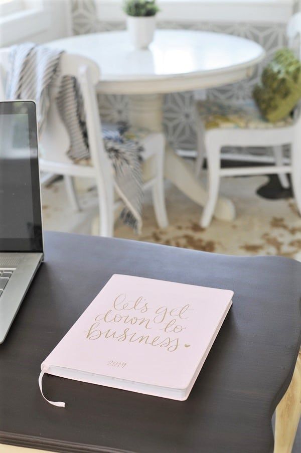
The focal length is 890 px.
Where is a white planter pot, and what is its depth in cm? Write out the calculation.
Pixel: (141, 30)
Edges: (140, 48), (141, 17)
Size in pixels = √((141 − 140)² + (48 − 17)²) = 31 px
Physical size ≈ 14.2 cm
Distance from the camera = focal length × physical size ÷ size in pixels = 890 × 14.2 ÷ 31 = 407.7 cm
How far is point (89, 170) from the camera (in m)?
3.667
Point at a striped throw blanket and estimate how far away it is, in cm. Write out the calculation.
Pixel: (70, 109)
Edges: (13, 47), (141, 223)
Size in pixels = √((141 − 13)² + (223 − 47)²) = 218 px
Physical size ≈ 86.5 cm
Distance from the camera = focal length × physical size ÷ size in pixels = 890 × 86.5 ÷ 218 = 353.1 cm
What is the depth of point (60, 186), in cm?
470.7
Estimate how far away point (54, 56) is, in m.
3.425
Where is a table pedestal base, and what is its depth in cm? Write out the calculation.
Pixel: (172, 161)
Edges: (132, 95), (222, 219)
Size in pixels = √((222 − 132)² + (219 − 95)²) = 153 px
Physical size ≈ 72.9 cm
Distance from the camera = focal length × physical size ÷ size in pixels = 890 × 72.9 ÷ 153 = 424.1 cm
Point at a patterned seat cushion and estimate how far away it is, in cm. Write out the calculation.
Pixel: (235, 115)
Edges: (198, 110), (291, 122)
Size in pixels = √((291 − 198)² + (122 − 110)²) = 94 px
Physical size ≈ 43.3 cm
Distance from the camera = focal length × physical size ÷ size in pixels = 890 × 43.3 ÷ 94 = 410.0 cm
